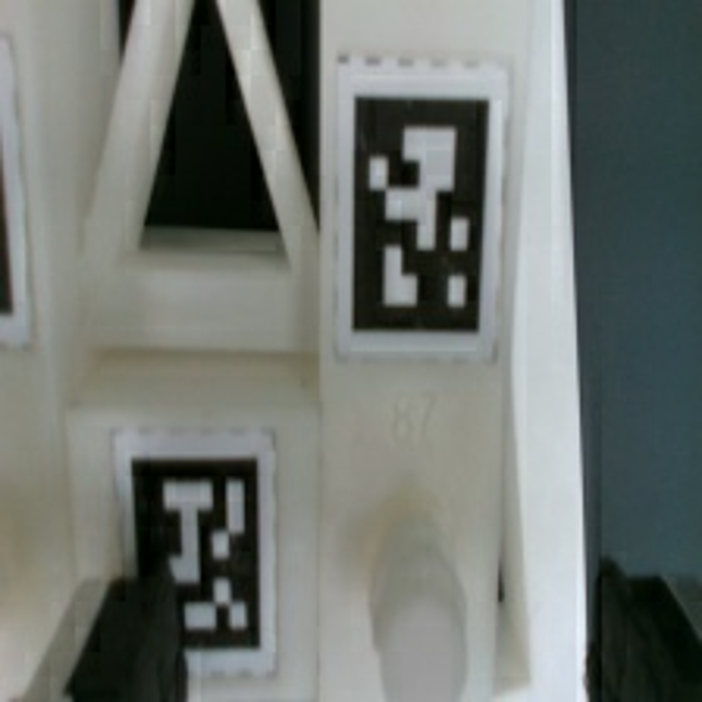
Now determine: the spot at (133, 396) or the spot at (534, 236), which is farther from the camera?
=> The spot at (534, 236)
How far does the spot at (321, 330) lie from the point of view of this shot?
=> Around 7.7 cm
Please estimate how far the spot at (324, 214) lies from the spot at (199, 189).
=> Around 10.6 cm
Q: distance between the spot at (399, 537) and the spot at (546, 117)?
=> Around 9.9 cm
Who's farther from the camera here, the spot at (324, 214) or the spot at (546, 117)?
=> The spot at (546, 117)
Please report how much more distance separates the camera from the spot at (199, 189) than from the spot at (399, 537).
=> Around 8.9 cm
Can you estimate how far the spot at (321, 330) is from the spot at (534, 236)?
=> Around 9.5 cm
